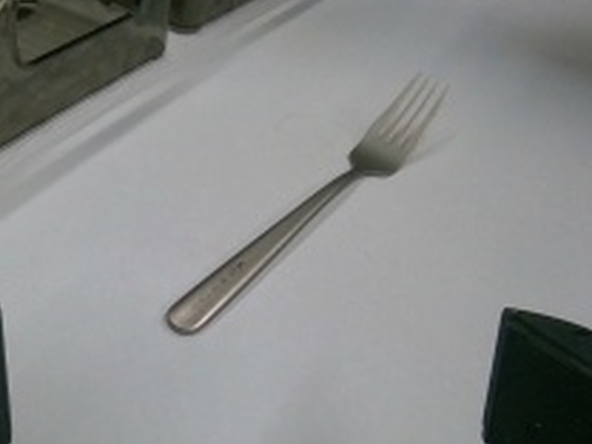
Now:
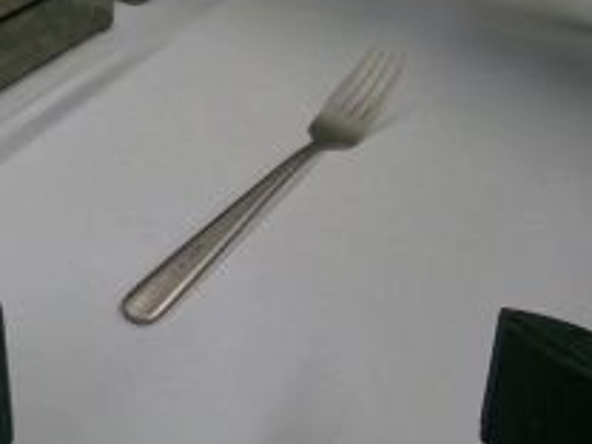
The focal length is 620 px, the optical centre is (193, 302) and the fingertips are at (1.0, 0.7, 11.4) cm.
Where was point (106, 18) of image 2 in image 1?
[159, 47]
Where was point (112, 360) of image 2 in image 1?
[155, 366]
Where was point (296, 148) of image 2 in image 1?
[337, 174]
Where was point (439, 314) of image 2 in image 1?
[469, 336]
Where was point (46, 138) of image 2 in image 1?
[100, 157]
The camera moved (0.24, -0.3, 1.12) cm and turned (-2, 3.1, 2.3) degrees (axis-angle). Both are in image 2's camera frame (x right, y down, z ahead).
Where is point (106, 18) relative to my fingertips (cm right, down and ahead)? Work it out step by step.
In image 1: (159, 47)
Lens distortion: small
Corrected for the turn = (159, 47) rotated by (2, -3.1, -2.3) degrees = (114, 22)
Parallax in x = 114 − 106 = 8 px, too small to triangulate
Depth by eye ≈ 31.1 cm
Right of the camera = (x − centre x) × depth ÷ focal length = (106 − 193) × 31.1 ÷ 620 = -4.4 cm
Down from the camera = (y − centre y) × depth ÷ focal length = (18 − 302) × 31.1 ÷ 620 = -14.2 cm
Offset = (right, down, depth) − fingertips = (-4.4, -14.2, 31.1) − (1.0, 0.7, 11.4) = (-5.4, -14.9, 19.7) cm
Would the fingertips close on that exact spot? no
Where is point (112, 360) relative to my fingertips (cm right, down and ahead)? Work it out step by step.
In image 1: (155, 366)
Lens distortion: small
Corrected for the turn = (155, 366) rotated by (2, -3.1, -2.3) degrees = (124, 347)
Parallax in y = 347 − 360 = -13 px
Pixels from centre = 347 − 302 = 45 px
Depth = (focal length × move down − pixels from centre × move ahead) ÷ parallax = (620 × (-0.3) − 45 × 1.12) ÷ (-13) = (-186 − 50.4) ÷ (-13) = -236.4 ÷ (-13) = 18.2 cm
Right of the camera = (x − centre x) × depth ÷ focal length = (112 − 193) × 18.2 ÷ 620 = -2.4 cm
Down from the camera = (y − centre y) × depth ÷ focal length = (360 − 302) × 18.2 ÷ 620 = 1.7 cm
Offset = (right, down, depth) − fingertips = (-2.4, 1.7, 18.2) − (1.0, 0.7, 11.4) = (-3.4, 1.0, 6.8) cm
Would the fingertips close on that exact spot? no
